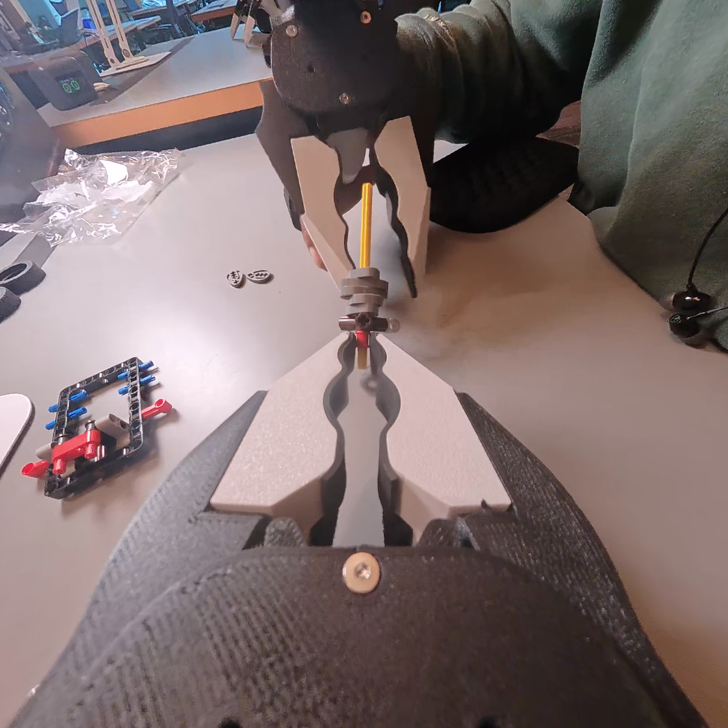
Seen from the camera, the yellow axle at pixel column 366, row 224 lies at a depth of 145 millimeters.
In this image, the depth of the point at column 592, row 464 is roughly 155 millimeters.
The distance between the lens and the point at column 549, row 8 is 258 millimeters.
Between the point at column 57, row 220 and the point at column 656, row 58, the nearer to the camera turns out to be the point at column 656, row 58.
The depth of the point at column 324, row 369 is 106 millimeters.
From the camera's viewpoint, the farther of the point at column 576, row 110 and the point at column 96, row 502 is the point at column 576, row 110.
